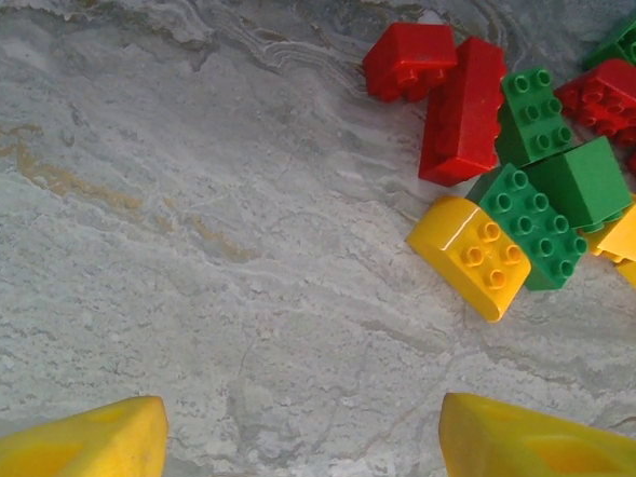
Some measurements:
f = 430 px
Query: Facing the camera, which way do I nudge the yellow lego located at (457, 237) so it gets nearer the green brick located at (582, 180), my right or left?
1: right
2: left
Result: 2
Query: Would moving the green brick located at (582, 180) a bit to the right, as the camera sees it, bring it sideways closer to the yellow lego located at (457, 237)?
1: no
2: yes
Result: 1
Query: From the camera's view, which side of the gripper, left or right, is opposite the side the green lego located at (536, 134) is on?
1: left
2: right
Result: 1
